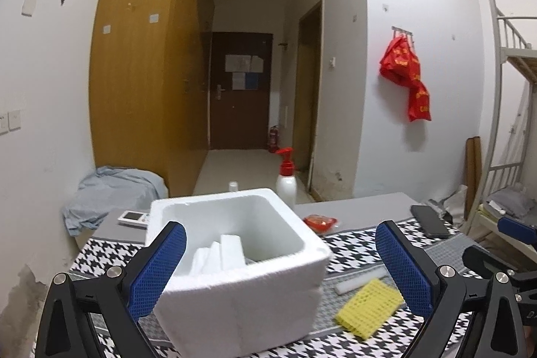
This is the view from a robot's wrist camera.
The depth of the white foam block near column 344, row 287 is 32.7 centimetres.
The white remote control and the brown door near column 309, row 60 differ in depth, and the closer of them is the white remote control.
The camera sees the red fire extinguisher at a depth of 389.4 centimetres.
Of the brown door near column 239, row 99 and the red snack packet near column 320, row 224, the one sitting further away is the brown door.
